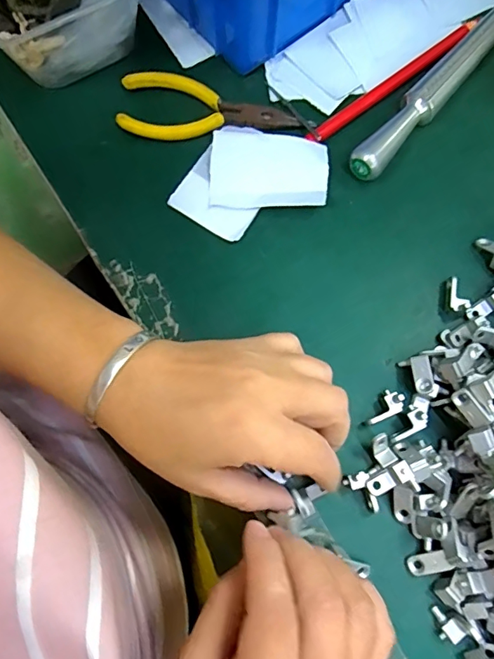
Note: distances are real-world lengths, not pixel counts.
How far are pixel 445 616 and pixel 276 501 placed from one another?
0.106 m

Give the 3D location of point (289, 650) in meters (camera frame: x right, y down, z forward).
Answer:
(0.016, 0.125, 0.183)

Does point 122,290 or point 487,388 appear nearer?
point 487,388

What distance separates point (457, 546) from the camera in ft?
0.778

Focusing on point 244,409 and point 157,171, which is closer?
point 244,409

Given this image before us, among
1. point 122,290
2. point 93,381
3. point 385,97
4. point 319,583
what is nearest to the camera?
point 319,583

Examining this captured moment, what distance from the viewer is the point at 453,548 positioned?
0.780ft

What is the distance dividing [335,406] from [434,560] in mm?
101

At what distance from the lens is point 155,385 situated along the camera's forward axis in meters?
0.219

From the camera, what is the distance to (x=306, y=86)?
0.321m

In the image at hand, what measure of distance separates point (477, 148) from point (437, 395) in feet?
0.560

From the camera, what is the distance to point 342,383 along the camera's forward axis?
279mm

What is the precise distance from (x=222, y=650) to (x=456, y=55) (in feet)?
1.208

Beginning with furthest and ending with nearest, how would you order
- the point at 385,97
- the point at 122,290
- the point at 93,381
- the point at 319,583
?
the point at 385,97
the point at 122,290
the point at 93,381
the point at 319,583

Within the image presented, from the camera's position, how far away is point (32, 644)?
18.4cm

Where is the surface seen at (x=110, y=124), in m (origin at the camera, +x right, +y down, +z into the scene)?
(-0.091, -0.137, 0.315)

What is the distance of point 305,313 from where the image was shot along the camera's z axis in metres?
0.288

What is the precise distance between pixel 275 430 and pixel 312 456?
23 mm

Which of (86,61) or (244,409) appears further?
(86,61)

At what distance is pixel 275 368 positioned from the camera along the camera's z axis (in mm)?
227

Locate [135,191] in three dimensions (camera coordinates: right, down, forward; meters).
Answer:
(-0.072, -0.089, 0.302)

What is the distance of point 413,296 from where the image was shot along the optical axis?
291 mm

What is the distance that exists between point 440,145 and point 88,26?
0.773ft
